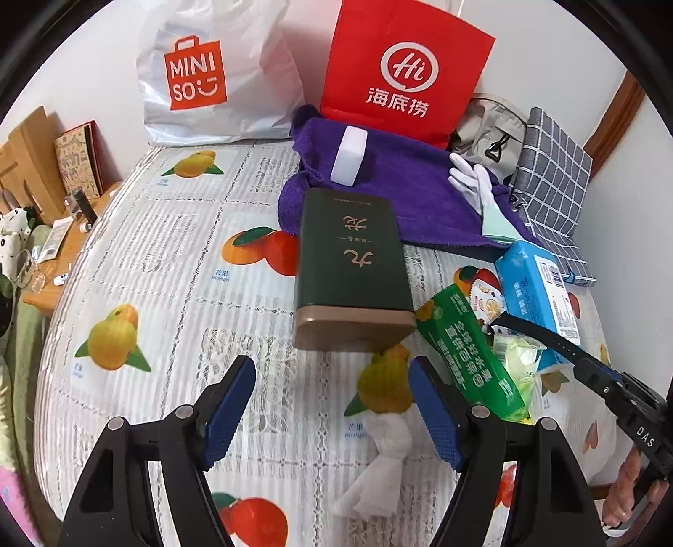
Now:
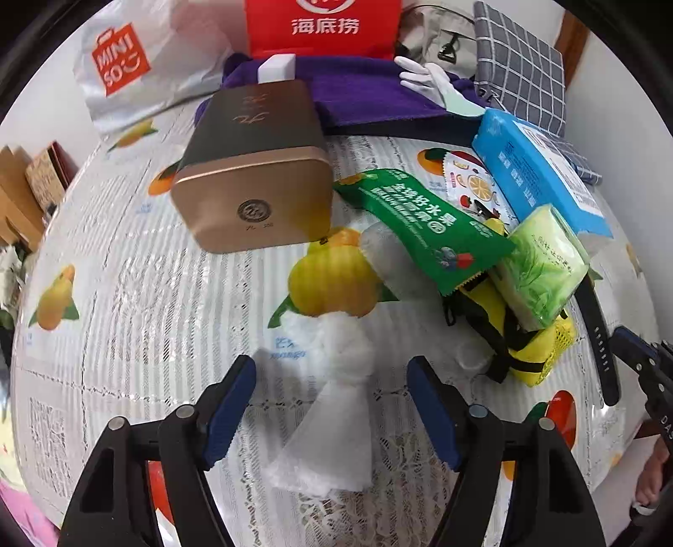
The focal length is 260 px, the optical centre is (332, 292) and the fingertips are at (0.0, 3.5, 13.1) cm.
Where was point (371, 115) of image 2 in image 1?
[429, 237]
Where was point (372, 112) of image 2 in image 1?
[432, 235]
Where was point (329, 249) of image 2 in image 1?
[386, 361]
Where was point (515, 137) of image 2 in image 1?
[532, 275]
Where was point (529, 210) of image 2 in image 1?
[524, 334]
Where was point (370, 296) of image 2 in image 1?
[409, 397]
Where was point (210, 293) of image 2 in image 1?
[298, 382]
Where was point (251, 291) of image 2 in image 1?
[330, 387]
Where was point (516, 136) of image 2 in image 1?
[533, 274]
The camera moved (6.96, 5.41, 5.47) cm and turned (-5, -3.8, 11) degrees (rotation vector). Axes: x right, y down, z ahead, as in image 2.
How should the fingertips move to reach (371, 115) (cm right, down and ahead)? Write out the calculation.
In image 1: (429, 237)
Lens distortion: too large to triangulate
Depth by eye ≈ 18.5 cm
Right of the camera ≈ 3.4 cm
Down from the camera ≈ -15.3 cm
Offset = (right, down, depth) − fingertips = (3.4, -15.3, 18.5) − (0.0, 3.5, 13.1) = (3.4, -18.8, 5.4) cm
Between the fingers? no
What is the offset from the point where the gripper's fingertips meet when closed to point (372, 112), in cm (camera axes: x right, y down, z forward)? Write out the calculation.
In image 1: (432, 235)
Lens distortion: too large to triangulate
Depth by eye ≈ 18.3 cm
Right of the camera ≈ 3.5 cm
Down from the camera ≈ -15.5 cm
Offset = (right, down, depth) − fingertips = (3.5, -15.5, 18.3) − (0.0, 3.5, 13.1) = (3.5, -19.0, 5.2) cm
Between the fingers? no
